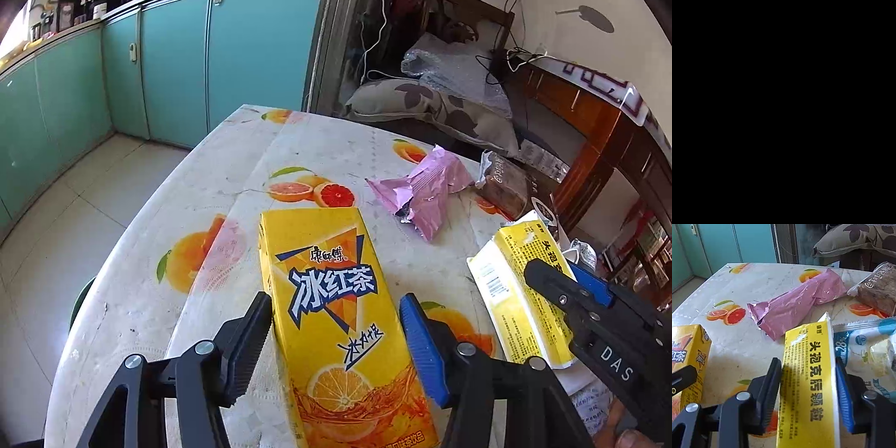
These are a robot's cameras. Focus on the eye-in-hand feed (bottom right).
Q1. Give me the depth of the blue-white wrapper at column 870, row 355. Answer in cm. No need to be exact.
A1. Somewhere near 17 centimetres.

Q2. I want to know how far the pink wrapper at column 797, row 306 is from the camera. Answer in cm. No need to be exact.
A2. The depth is 23 centimetres.

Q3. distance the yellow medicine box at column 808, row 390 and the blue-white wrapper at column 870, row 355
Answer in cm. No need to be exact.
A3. ~10 centimetres

